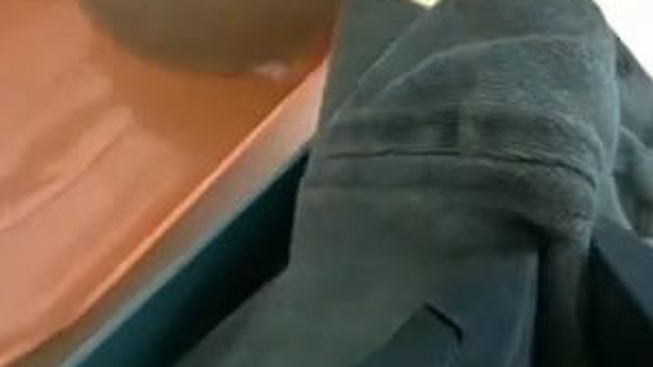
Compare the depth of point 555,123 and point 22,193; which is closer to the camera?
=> Point 555,123.
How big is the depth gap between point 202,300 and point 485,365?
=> 15.0 centimeters.
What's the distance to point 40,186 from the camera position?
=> 32.6 centimeters.
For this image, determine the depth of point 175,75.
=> 35.6 centimeters.
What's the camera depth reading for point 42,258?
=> 31.6 centimeters.
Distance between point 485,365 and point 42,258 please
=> 28.3 centimeters.
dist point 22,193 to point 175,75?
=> 8.3 centimeters.
